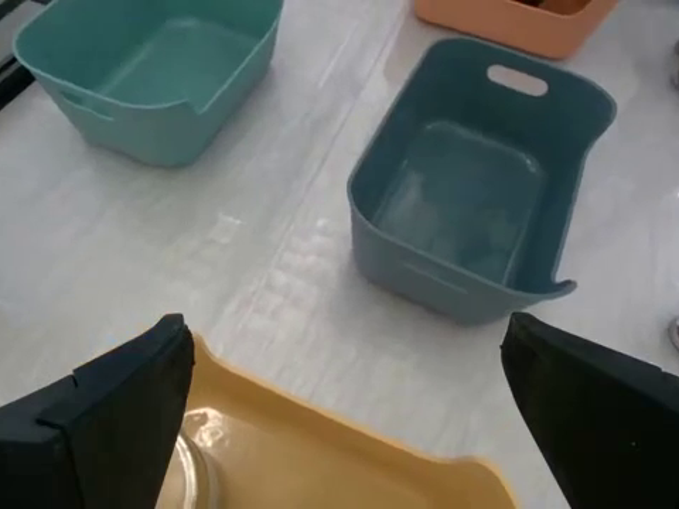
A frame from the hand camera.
Q: How much higher or lower than the tool line is the yellow bin at (316, 439), as seen by the wrist camera (millimeters)?
A: 136mm down
Q: How far away from the viewer does the yellow bin at (316, 439) sit (millimeters)?
A: approximately 269mm
Q: how far is the yellow bin at (316, 439) off the gripper centerline, left or right (millimeters)?
A: 4mm left
